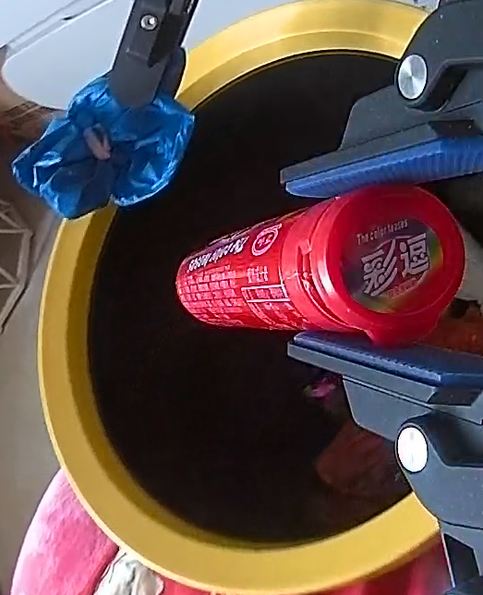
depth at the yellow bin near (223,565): 20.4 centimetres
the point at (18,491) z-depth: 111.4 centimetres
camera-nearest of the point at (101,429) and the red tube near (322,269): the red tube near (322,269)
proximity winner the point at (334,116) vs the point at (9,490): the point at (334,116)
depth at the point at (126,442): 28.1 centimetres
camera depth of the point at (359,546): 17.6 centimetres
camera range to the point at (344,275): 10.0 centimetres
